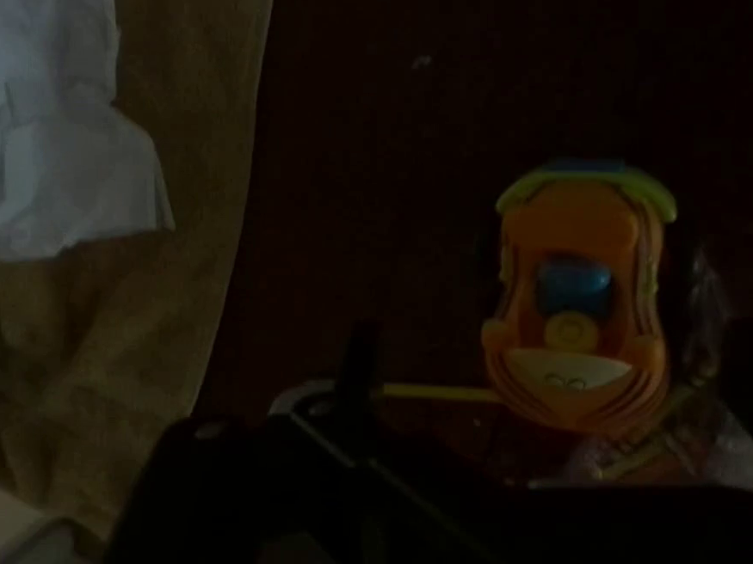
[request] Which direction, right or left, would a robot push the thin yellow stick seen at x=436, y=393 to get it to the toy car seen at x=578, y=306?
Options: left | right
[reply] right
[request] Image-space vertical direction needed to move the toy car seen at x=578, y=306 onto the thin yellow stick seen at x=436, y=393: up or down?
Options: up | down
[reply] down
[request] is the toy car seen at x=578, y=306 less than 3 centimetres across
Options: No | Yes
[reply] No
